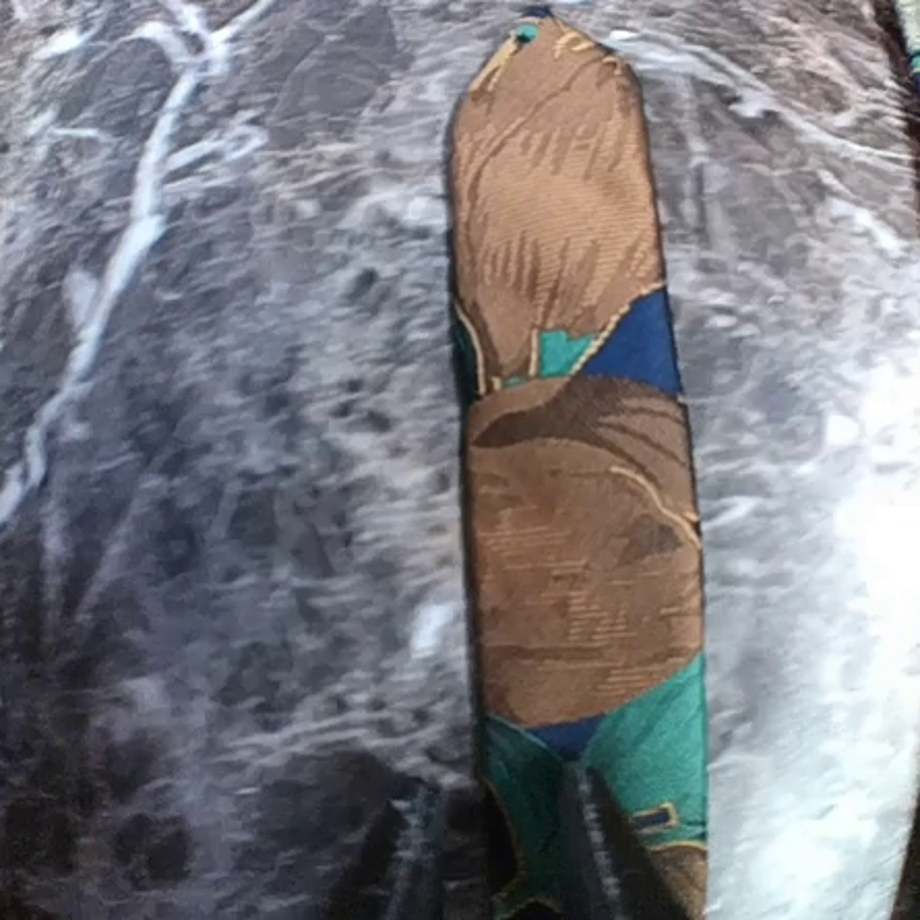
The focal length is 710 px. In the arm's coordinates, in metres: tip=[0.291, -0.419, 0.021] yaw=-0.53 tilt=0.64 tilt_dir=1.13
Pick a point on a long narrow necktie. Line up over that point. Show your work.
Long narrow necktie: pixel (581, 526)
Going straight down, the gripper lands at: (503, 794)
Offset right in the image ~ 0.013 m
Offset up in the image ~ 0.040 m
Image right, in the arm's axes = (cos(yaw), sin(yaw)) = (cos(-0.53), sin(-0.53)) = (0.863, -0.506)
Image up, in the arm's axes = (-sin(yaw), cos(yaw)) = (0.506, 0.863)
Move = offset right * image right + offset up * image up = 0.013 * (0.863, -0.506) + 0.040 * (0.506, 0.863) = (0.031, 0.028) m
Target = tip + move = (0.291, -0.419) + (0.031, 0.028) = (0.322, -0.391) m
Distance to move = sqrt(0.031**2 + 0.028**2) = 0.042 m
Already lined up (within 0.02 m)? 0.042 >= 0.02, so no
